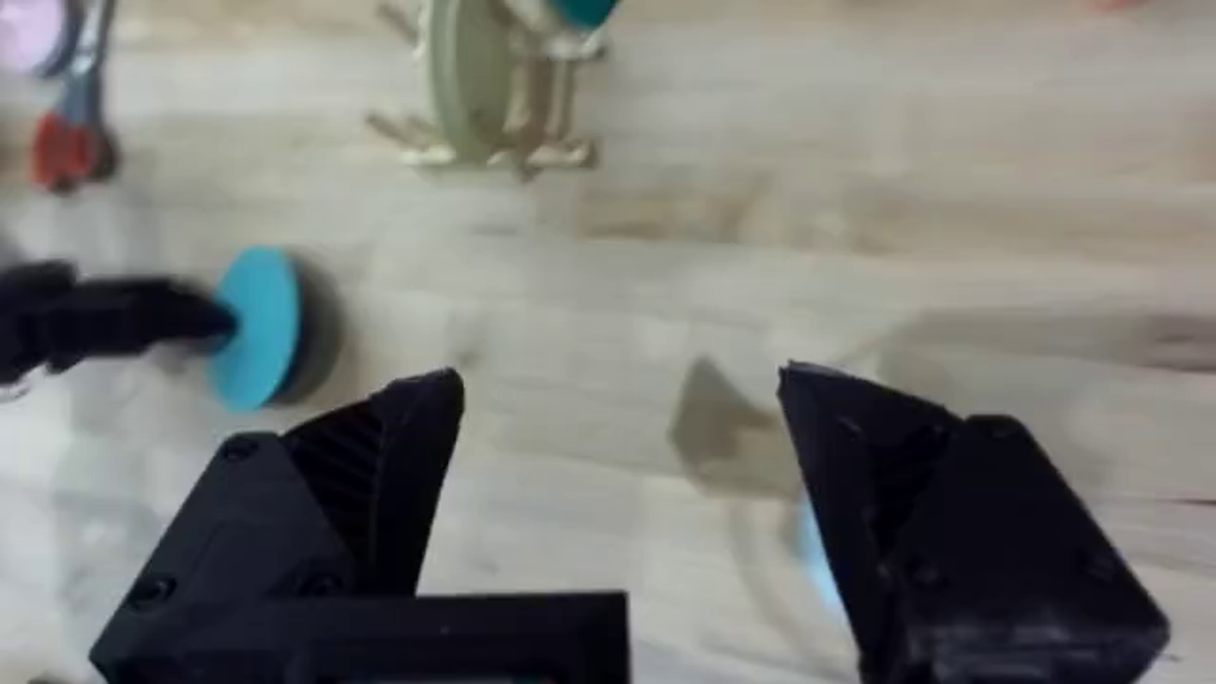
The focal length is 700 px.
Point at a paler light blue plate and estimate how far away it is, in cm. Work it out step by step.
Pixel: (259, 285)
Edges: (247, 410), (264, 248)
Size in the image = √((264 - 247)² + (410 - 248)²) = 163 px
Actual size ≈ 11.3 cm
Distance from the camera = focal length · actual size / size in the image = 700 · 11.3 / 163 = 48.5 cm
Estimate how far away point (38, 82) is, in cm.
59.0
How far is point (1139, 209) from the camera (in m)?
0.334
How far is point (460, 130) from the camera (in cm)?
35.9
